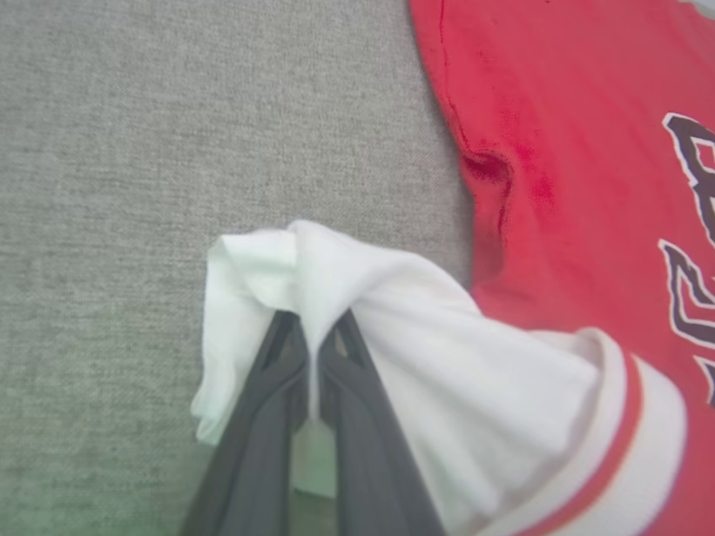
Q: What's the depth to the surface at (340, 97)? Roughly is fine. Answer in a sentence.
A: The depth is 148 mm.
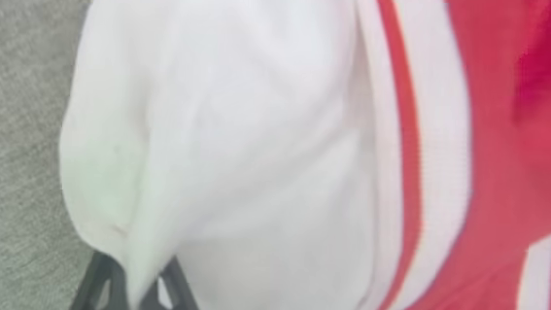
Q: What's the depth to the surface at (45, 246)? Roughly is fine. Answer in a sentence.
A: The depth is 115 mm.
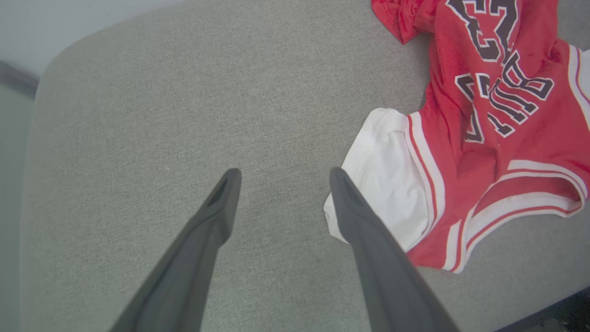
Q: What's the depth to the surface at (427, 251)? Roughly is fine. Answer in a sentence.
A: The depth is 196 mm.
